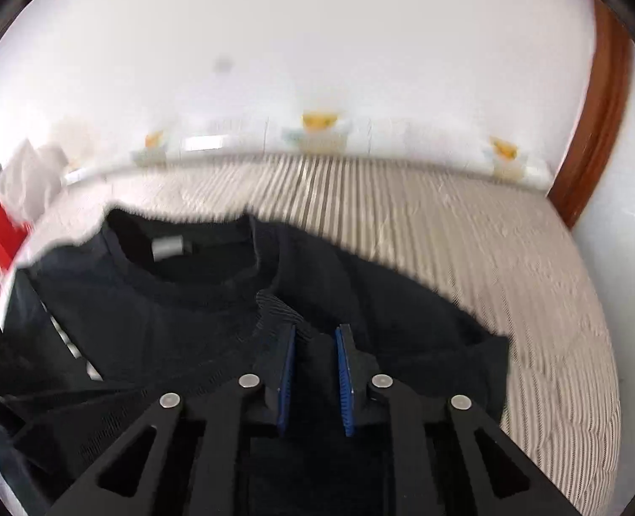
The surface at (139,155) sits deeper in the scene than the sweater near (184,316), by 14.0 centimeters.
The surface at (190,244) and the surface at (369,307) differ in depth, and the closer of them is the surface at (369,307).
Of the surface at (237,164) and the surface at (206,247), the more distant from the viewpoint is the surface at (237,164).
